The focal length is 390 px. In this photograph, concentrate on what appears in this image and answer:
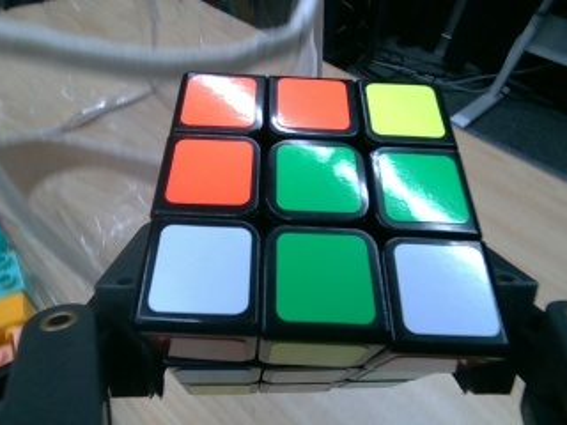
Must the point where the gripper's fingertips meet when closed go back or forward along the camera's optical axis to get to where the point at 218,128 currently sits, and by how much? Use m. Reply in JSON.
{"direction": "back", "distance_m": 0.033}

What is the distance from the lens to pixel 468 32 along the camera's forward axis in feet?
6.385

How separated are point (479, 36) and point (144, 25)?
6.282 feet

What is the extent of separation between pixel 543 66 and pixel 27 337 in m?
2.294

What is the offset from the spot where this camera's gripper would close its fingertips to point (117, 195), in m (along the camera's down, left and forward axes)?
(-0.021, 0.143, 0.206)

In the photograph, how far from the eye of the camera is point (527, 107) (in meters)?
1.895

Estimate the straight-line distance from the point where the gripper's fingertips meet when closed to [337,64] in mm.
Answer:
1921

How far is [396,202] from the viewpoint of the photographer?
7.4cm

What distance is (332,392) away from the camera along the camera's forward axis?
237 mm

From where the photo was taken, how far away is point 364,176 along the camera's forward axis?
77mm

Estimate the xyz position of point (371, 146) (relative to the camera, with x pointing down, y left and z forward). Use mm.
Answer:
(-14, -18, 82)

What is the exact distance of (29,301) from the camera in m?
0.227

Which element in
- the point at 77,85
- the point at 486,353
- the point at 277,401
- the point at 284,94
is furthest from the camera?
the point at 77,85

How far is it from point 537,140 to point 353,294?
1997mm

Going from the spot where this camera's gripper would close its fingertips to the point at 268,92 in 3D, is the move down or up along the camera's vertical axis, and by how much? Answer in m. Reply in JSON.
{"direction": "up", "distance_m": 0.034}

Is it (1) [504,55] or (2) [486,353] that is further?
(1) [504,55]

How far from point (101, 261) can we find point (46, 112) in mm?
208

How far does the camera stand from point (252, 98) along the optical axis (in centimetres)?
8.5

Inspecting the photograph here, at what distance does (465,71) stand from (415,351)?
7.626 feet

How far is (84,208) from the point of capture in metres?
0.305

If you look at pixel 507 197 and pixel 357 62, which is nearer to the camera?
pixel 507 197

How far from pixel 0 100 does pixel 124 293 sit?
0.437 metres

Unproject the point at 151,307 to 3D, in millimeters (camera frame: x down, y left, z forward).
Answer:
(15, 21, 60)

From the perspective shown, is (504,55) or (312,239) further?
(504,55)

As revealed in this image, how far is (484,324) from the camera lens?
63 mm

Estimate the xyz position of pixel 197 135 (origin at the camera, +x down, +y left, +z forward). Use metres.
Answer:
(-0.016, 0.018, 0.078)

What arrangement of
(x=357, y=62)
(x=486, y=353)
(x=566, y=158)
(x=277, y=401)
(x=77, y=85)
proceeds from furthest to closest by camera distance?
(x=357, y=62)
(x=566, y=158)
(x=77, y=85)
(x=277, y=401)
(x=486, y=353)
